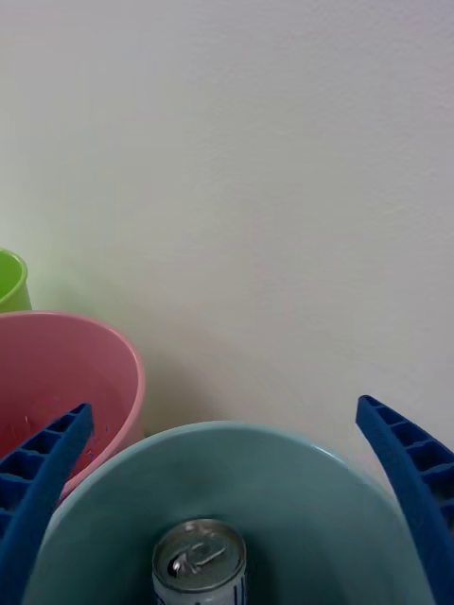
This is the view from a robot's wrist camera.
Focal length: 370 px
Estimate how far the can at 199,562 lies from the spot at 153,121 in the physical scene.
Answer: 298 mm
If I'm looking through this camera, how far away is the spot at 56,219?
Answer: 388 mm
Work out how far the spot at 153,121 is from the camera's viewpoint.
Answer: 287 mm
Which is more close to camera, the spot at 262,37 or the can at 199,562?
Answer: the can at 199,562
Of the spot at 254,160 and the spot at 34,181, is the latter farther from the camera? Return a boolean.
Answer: true
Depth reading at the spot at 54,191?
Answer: 373 mm
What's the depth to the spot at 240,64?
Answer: 241 mm
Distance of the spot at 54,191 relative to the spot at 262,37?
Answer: 248 mm
